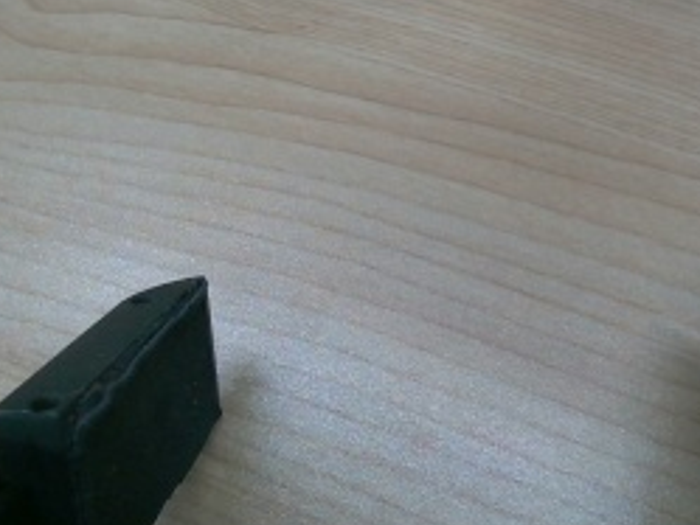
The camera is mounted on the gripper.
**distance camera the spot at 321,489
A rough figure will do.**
Approximately 0.10 metres.

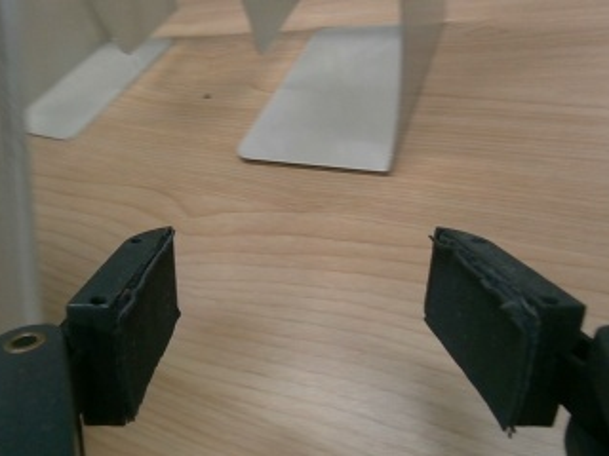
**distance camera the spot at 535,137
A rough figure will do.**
Approximately 0.18 metres.

